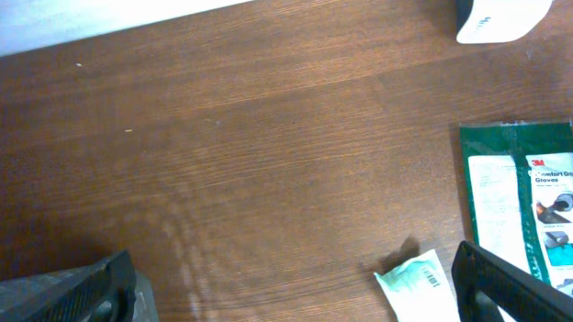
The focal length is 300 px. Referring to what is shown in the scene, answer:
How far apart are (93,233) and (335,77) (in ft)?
1.29

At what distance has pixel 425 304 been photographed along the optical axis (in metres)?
0.35

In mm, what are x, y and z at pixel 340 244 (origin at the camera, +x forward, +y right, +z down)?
(381, 69, 107)

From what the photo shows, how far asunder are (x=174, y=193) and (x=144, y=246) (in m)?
0.08

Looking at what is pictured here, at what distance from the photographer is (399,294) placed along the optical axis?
13.47 inches

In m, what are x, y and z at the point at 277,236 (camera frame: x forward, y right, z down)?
(0.387, -0.011, 0.098)

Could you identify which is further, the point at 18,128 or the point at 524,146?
the point at 18,128

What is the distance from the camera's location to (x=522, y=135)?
37.8cm

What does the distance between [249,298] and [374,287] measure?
15.8 centimetres

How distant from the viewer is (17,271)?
398 millimetres

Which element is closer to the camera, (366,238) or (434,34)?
(366,238)

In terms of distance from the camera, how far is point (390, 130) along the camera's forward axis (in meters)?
0.40

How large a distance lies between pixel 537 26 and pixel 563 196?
23.3 centimetres

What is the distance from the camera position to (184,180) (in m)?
0.40

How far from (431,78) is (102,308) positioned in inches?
17.16

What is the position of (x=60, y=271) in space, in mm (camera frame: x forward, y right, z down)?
(394, -303, 147)

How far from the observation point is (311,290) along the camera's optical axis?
376 millimetres

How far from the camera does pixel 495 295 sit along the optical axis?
2.79 inches

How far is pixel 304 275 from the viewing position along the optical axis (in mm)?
379

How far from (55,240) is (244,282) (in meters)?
0.27

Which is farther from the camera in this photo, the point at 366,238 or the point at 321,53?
the point at 321,53
